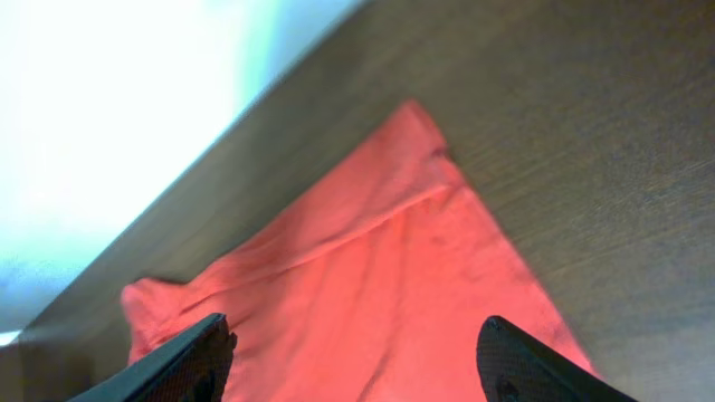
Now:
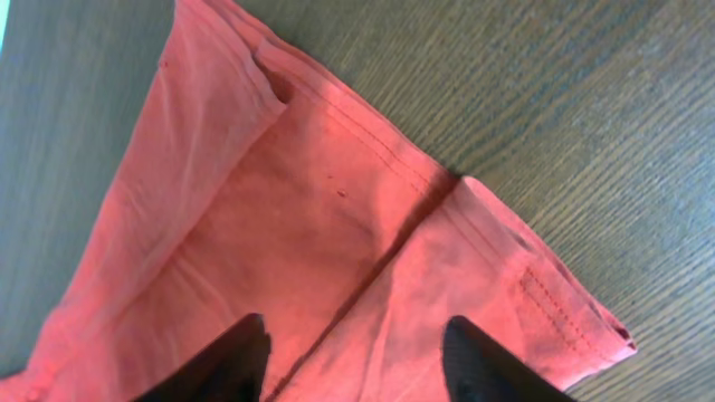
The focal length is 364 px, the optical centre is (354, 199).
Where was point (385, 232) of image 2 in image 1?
hidden
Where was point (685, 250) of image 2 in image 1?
out of view
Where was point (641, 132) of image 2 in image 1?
[656, 379]
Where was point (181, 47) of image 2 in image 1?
[404, 175]
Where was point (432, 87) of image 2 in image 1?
[553, 292]
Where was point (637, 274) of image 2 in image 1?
out of view
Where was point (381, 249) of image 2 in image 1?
hidden
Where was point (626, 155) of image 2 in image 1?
[643, 385]
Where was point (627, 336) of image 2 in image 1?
out of view
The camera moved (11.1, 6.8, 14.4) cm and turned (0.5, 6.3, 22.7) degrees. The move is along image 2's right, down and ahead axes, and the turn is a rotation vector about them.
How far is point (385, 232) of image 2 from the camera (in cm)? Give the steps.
In image 1: hidden, so can't triangulate
Estimated depth: about 18.7 cm
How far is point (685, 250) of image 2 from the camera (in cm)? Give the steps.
In image 1: out of view, so can't triangulate
Estimated depth: about 13.3 cm
